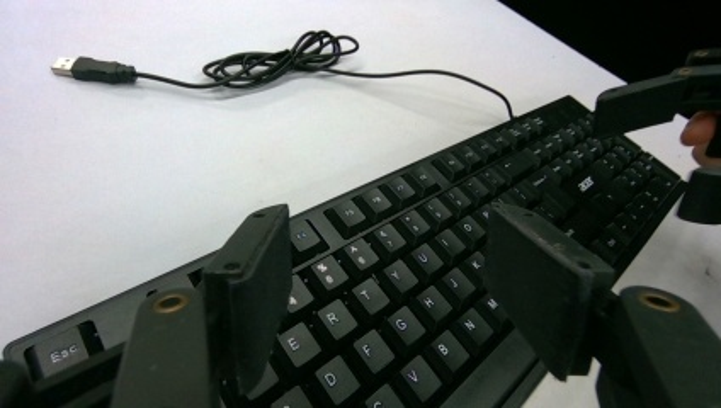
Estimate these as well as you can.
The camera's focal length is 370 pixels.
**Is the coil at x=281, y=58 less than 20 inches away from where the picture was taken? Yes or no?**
Yes.

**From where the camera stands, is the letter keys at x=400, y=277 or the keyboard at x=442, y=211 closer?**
Of the letter keys at x=400, y=277 and the keyboard at x=442, y=211, the camera is closer to the letter keys.

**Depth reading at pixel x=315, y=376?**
The depth of pixel x=315, y=376 is 5.4 inches.

